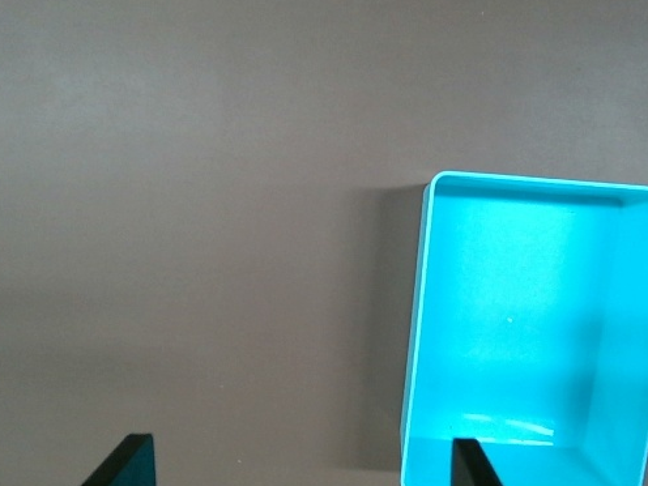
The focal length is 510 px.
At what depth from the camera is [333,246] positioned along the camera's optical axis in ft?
1.852

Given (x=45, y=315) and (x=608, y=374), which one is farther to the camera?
(x=45, y=315)

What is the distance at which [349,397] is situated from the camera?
1.921 feet

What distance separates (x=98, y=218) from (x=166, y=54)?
0.194m

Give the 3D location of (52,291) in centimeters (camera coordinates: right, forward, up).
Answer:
(-31.0, 58.4, -5.7)

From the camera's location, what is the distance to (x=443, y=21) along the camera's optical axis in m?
0.531

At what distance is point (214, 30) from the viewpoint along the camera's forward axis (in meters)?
0.542

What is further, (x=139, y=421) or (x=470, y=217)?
(x=139, y=421)

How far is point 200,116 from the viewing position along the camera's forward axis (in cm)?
55.4

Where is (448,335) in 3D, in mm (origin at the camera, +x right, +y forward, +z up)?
(143, 572, -106)

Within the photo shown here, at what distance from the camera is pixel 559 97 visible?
1.755ft

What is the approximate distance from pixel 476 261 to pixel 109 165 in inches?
16.51

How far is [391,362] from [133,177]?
356 millimetres

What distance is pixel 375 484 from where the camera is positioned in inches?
23.53

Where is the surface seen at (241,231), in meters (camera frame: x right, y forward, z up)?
(-0.092, 0.567, 0.012)

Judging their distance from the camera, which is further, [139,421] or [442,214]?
[139,421]

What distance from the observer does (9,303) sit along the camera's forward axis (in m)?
0.588

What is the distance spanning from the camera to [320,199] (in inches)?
22.00

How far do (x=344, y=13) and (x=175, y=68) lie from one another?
187 mm

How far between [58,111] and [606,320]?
651 mm

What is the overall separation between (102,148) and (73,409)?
310mm
